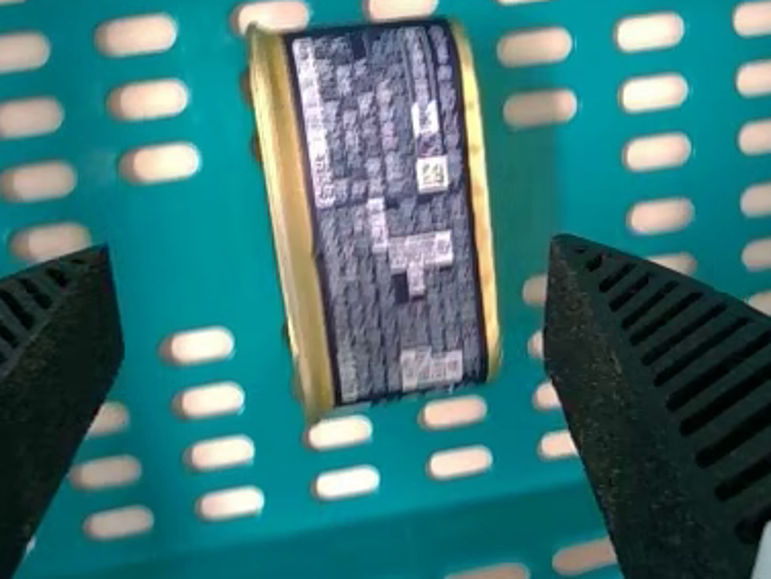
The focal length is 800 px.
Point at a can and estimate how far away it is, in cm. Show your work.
Pixel: (367, 107)
Edge pixels: (356, 26), (404, 393)
Size in pixels = sqrt((404 - 356)^2 + (393 - 26)^2) = 370 px
True size ≈ 8.9 cm
Depth = focal length * true size / size in pixels = 800 * 8.9 / 370 = 19.2 cm
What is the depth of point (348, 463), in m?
0.254
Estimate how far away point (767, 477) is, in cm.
8.1
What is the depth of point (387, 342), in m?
0.194
